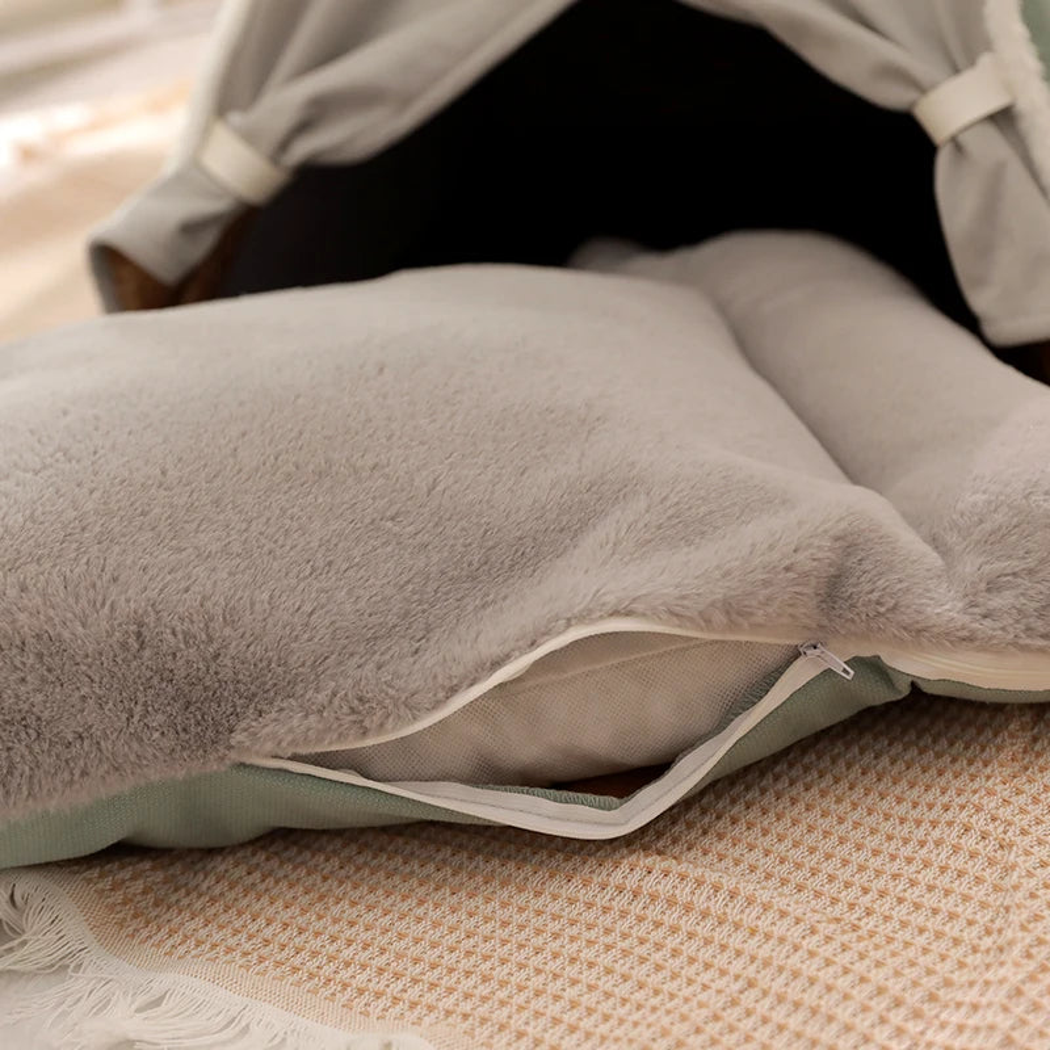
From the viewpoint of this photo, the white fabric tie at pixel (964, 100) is 1.064 m away.
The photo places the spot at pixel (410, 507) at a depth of 0.867 m.
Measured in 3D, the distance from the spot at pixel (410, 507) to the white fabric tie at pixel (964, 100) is 0.440 m.
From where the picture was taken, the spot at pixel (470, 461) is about 0.885 m away.
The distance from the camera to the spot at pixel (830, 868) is 0.836 m.
